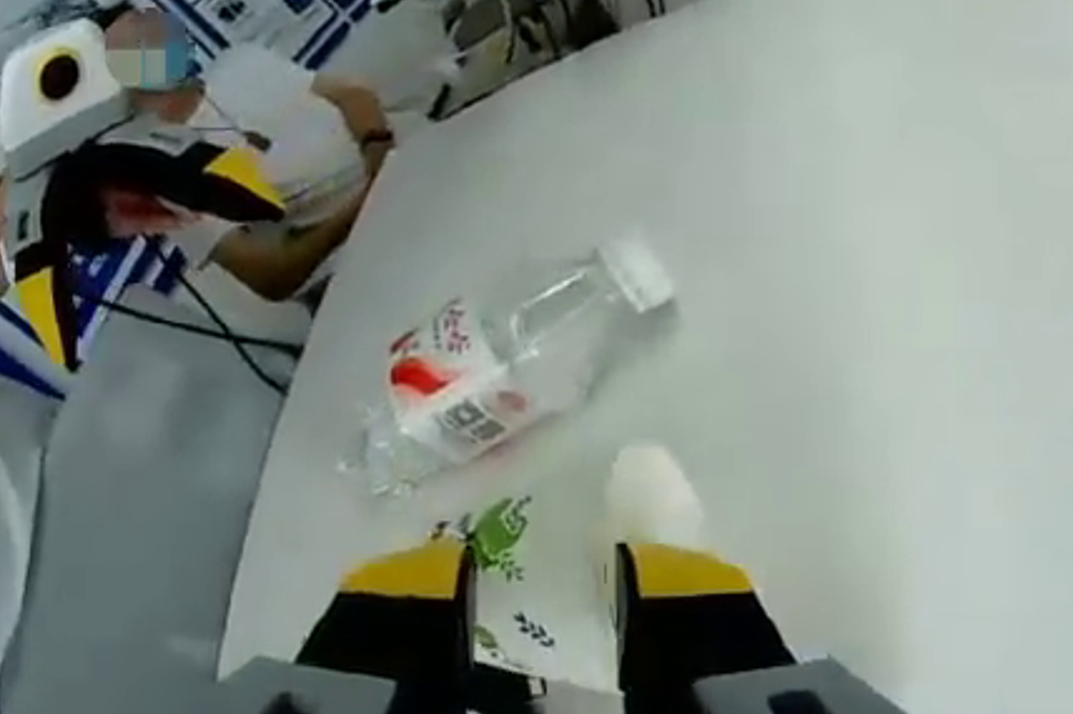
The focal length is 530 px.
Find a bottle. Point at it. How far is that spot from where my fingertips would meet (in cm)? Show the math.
Where the fingertips would meet: pixel (578, 519), depth ~ 12.8 cm
Bottle: pixel (515, 354), depth ~ 18.8 cm
Ahead = object depth - fingertip depth = 18.8 - 12.8 = 6.0 cm
Right of the fingertips ~ -1.8 cm
Down from the fingertips ~ -3.7 cm
Total distance = sqrt(ahead**2 + right**2 + down**2) = sqrt(6.0**2 + (-1.8)**2 + (-3.7)**2) = 7.3 cm
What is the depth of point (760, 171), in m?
0.230
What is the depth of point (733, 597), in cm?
7.9
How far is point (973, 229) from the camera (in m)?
0.150
